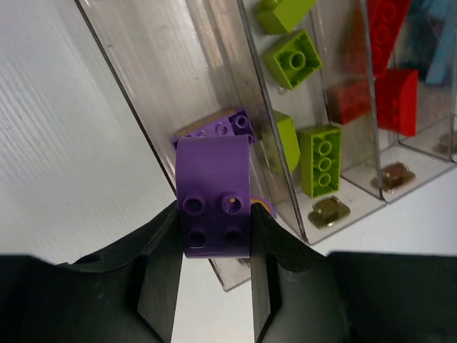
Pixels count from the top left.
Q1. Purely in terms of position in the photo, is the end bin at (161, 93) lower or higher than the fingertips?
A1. In the photo, the end bin at (161, 93) appears higher than the fingertips.

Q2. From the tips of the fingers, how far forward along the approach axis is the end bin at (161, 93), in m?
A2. Still 0.101 meters.

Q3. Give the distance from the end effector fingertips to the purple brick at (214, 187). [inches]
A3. Close to 1.2 inches.

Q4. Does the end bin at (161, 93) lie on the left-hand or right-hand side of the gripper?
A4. I'm going with left.

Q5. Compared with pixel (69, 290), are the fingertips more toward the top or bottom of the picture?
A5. The fingertips are nearer the top of the picture than pixel (69, 290).

